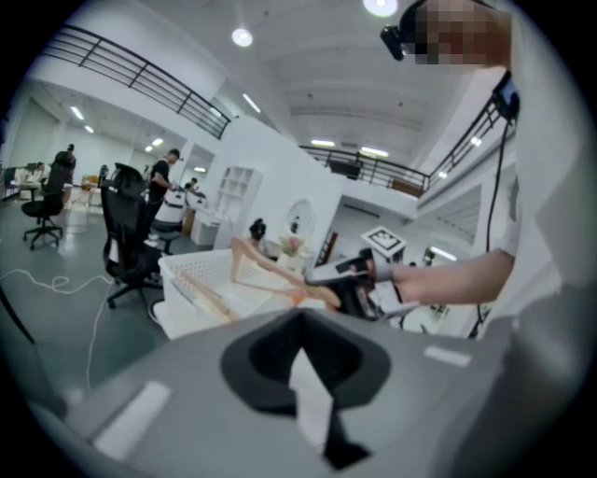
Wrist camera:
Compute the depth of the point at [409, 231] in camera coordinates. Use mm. Looks like 3735 mm.
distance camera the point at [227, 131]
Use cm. 331.5 cm or so.
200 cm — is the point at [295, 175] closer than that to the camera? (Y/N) N.
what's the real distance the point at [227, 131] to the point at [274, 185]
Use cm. They're about 286.5 cm apart.
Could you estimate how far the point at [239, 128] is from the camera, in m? The depth is 3.126 m.
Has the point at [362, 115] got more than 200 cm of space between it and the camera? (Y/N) Y.
